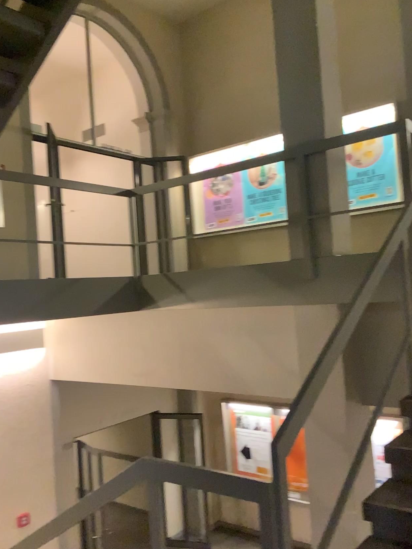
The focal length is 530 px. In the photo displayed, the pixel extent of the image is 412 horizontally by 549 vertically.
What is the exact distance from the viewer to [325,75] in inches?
163

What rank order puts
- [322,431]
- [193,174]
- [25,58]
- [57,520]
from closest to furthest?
[57,520], [25,58], [322,431], [193,174]

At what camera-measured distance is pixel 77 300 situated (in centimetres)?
475

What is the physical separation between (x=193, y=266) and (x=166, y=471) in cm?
273

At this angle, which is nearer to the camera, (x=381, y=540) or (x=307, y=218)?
(x=381, y=540)

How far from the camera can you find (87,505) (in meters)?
2.35

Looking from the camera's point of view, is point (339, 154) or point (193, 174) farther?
point (193, 174)

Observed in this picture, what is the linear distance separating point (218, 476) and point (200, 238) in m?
2.81

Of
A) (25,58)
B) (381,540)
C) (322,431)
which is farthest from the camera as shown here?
(322,431)

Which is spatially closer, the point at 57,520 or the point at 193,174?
the point at 57,520

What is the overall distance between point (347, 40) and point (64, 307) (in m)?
3.26

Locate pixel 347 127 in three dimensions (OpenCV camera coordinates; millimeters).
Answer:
(1105, -1153, 4123)

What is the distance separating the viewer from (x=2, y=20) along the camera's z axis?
2.49m

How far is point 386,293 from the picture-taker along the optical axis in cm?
379

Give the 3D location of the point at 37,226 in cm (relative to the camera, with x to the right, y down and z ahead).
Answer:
(-142, -41, 445)

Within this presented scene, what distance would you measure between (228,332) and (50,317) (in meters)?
1.58

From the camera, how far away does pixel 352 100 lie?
422cm

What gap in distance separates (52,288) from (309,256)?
2.22 metres

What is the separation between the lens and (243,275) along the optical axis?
4.57m

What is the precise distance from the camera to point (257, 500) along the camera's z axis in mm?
1836

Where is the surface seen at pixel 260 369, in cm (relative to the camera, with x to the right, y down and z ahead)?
(49, 86, 478)

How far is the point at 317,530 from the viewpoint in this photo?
4005 mm

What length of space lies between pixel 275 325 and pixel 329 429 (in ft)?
3.20
